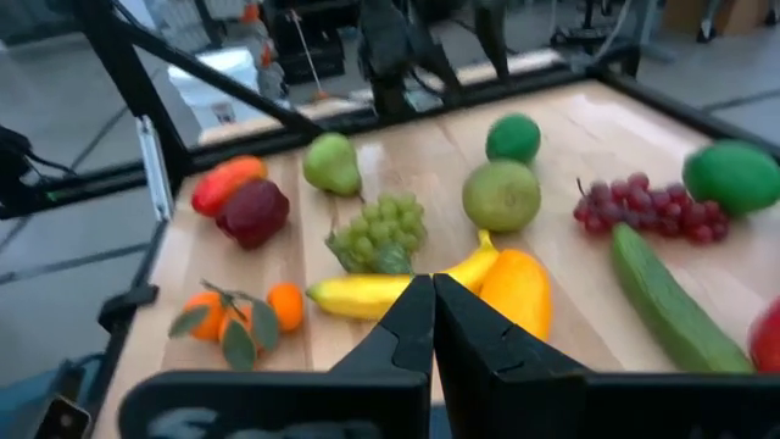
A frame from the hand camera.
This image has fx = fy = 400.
Q1. Which way is the red apple seen at (762, 346) from the fingertips, left or right, and how far?
A1. 0.230 m right

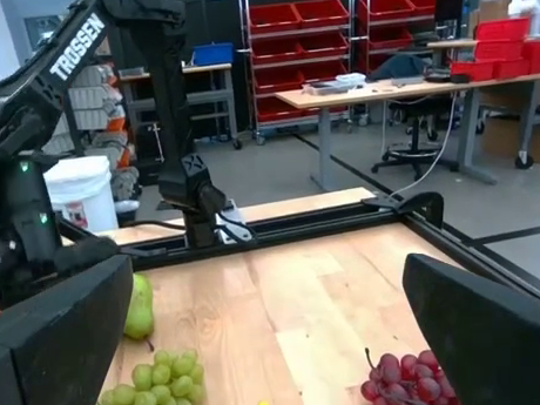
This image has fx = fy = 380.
Q2. Which way is the pear from the fingertips, left or right, and how far?
A2. 0.126 m left

